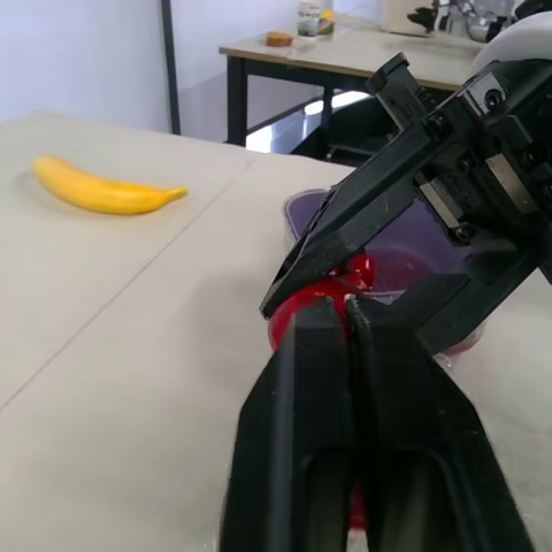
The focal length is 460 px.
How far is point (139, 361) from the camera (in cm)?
31.7
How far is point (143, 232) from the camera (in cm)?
45.3
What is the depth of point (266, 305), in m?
0.116
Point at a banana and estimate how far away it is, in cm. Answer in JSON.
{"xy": [91, 192], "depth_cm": 46.7}
